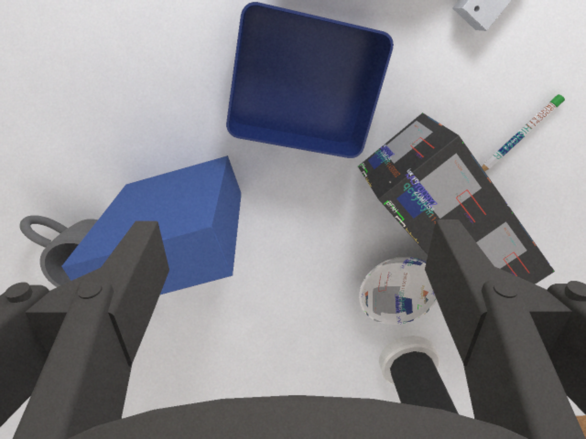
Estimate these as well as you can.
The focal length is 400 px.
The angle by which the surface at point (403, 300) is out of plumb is 58 deg.
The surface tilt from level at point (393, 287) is 0 deg.
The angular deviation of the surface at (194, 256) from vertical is 90 deg.
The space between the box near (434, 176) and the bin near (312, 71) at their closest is 1.2 in.
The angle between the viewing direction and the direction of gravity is 27 deg.
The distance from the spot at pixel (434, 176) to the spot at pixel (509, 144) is 5.9 in.
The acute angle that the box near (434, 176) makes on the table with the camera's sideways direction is 48 deg.
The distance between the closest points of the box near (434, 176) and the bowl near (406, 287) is 0.4 in.
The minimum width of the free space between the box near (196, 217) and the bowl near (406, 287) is 7.5 in.
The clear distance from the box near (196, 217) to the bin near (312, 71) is 1.5 in.
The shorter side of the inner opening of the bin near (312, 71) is 4.6 in.
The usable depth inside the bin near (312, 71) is 2.0 in.
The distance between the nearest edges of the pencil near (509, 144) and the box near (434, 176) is 0.3 in.
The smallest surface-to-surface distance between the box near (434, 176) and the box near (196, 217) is 5.6 in.
